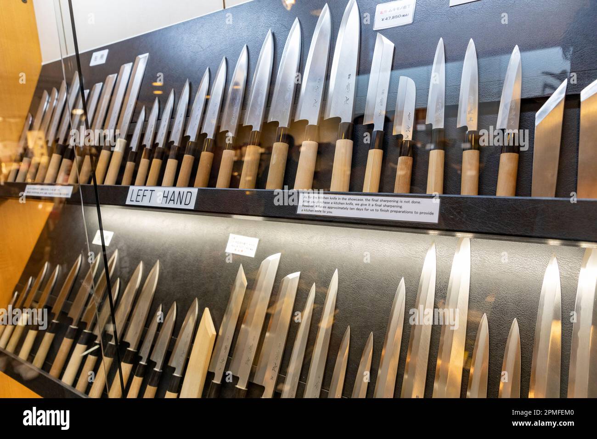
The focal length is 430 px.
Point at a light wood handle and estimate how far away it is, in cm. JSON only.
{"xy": [341, 166], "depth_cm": 86.0}
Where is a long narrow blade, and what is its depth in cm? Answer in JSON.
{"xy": [453, 326], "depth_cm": 81.6}
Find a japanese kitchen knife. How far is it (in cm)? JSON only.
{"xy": [284, 105], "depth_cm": 95.8}
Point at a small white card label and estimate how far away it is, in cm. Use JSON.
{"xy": [370, 206], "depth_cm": 72.9}
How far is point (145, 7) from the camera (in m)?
1.322
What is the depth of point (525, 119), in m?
0.766
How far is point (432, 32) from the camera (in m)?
0.873
